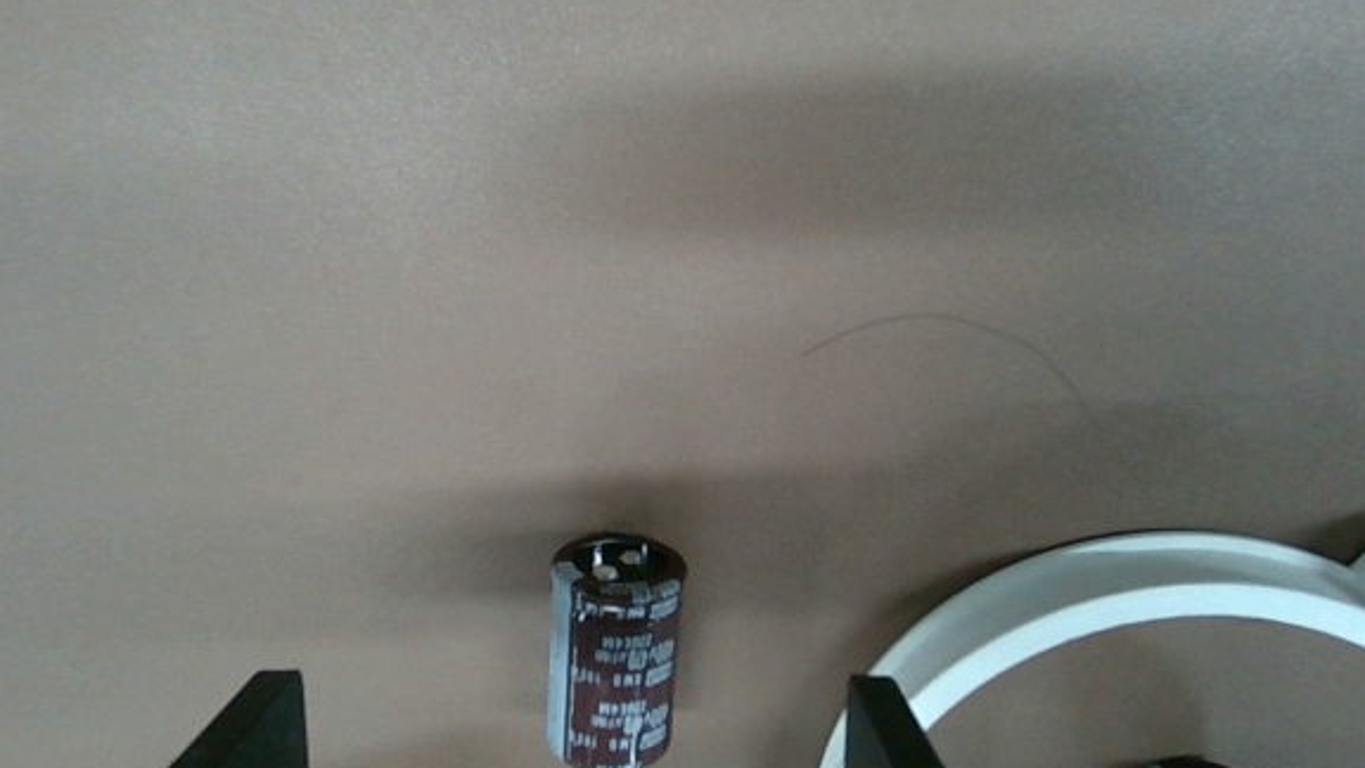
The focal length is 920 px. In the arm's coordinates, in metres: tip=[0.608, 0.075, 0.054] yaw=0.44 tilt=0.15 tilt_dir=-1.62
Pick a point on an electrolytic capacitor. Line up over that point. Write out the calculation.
Electrolytic capacitor: at (614, 657)
Spot straight below the gripper: (595, 636)
Gap right in the picture ≈ 0.005 m
Gap up in the picture ≈ -0.004 m
Picture right, in the arm's axes = (cos(yaw), sin(yaw)) = (cos(0.44), sin(0.44)) = (0.905, 0.426)
Picture up, in the arm's axes = (-sin(yaw), cos(yaw)) = (-0.426, 0.905)
Move = gap right × picture right + gap up × picture up = 0.005 × (0.905, 0.426) + (-0.004) × (-0.426, 0.905) = (0.006, -0.001) m
Target = tip + move = (0.608, 0.075) + (0.006, -0.001) = (0.614, 0.074) m
Length of the move = √(0.006² + (-0.001)²) = 0.006 m
Already lined up (within 0.02 m)? 0.006 < 0.02, so yes
